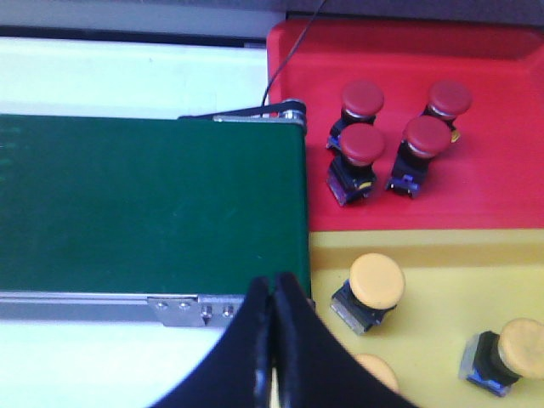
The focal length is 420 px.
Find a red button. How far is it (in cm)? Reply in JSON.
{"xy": [361, 95], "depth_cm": 36.4}
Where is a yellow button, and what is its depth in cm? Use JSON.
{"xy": [376, 278], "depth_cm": 28.0}
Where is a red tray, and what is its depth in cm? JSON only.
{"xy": [482, 184], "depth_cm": 41.4}
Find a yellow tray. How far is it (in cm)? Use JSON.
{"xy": [473, 280], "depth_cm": 36.3}
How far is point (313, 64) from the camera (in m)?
0.49
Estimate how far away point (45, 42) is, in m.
0.49
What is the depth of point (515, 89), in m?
0.48
